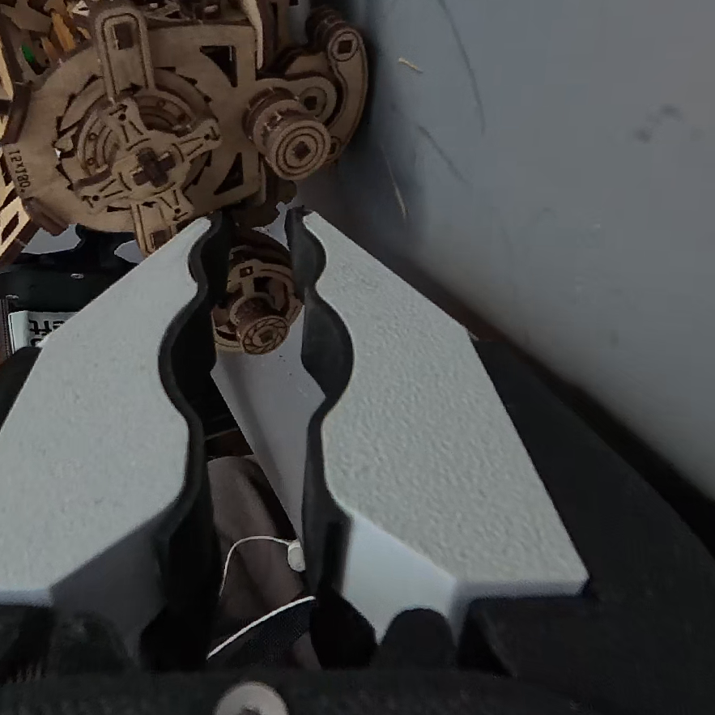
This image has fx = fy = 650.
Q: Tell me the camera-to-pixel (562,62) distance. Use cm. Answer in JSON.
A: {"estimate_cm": 9.2}
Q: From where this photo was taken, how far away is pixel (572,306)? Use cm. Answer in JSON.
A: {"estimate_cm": 10.9}
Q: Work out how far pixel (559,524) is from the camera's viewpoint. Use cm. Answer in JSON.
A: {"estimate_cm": 7.7}
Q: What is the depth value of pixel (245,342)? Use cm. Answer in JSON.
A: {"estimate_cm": 15.5}
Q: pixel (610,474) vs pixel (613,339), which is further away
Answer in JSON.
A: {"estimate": "pixel (613,339)"}
